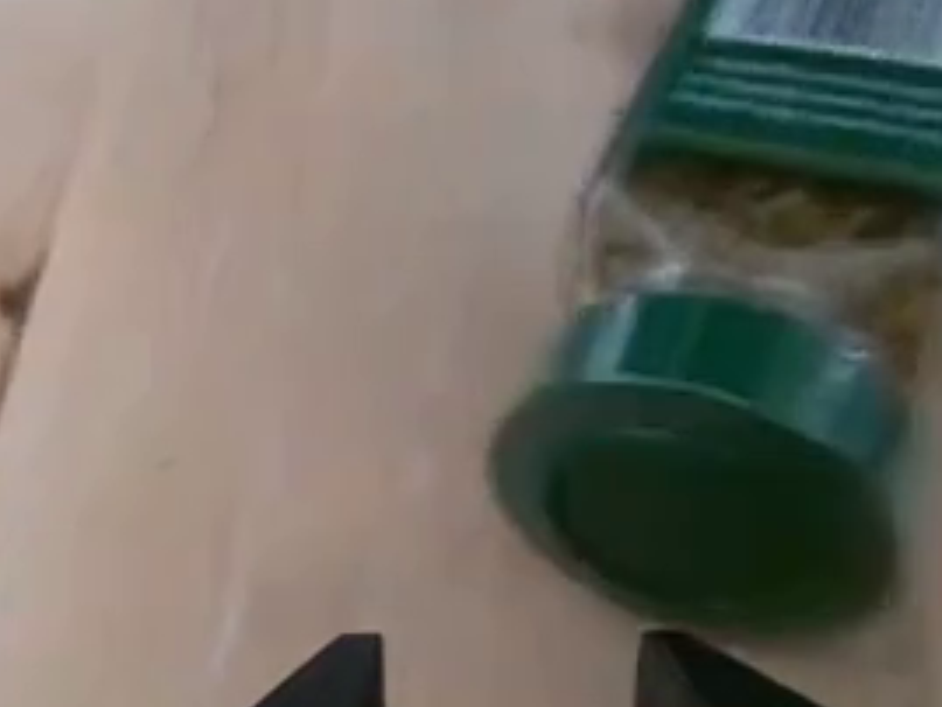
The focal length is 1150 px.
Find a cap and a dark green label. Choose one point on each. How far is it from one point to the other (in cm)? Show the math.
Cap: at (698, 442), depth ≈ 11.2 cm
Dark green label: at (859, 22), depth ≈ 13.1 cm
Offset across the image ≈ 5.5 cm
Depth offset = 13.1 − 11.2 = 1.9 cm
Total distance = √(offset across the image² + depth offset²) = √(5.5² + 1.9²) = 5.8 cm
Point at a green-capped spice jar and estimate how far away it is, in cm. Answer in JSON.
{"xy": [807, 169], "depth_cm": 12.0}
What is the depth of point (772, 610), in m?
0.132
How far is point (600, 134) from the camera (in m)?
0.190
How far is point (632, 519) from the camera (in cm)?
12.7
